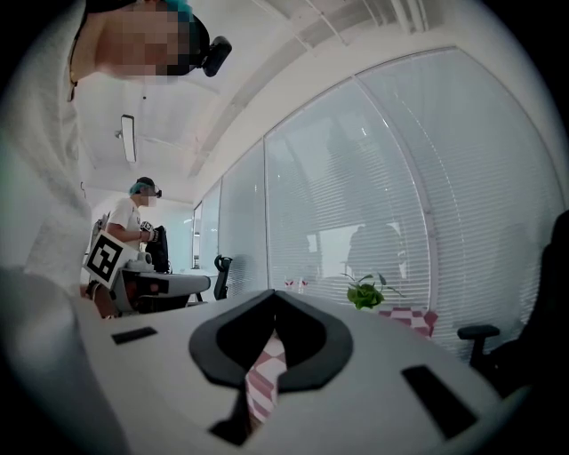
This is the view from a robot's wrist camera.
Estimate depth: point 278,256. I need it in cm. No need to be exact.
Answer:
105 cm.
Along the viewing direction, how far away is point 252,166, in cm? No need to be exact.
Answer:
143 cm.
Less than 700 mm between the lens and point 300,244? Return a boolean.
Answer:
False
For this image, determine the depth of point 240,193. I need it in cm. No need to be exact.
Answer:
156 cm.
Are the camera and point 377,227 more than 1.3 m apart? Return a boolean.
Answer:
False
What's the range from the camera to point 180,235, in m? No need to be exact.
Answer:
2.99 m.
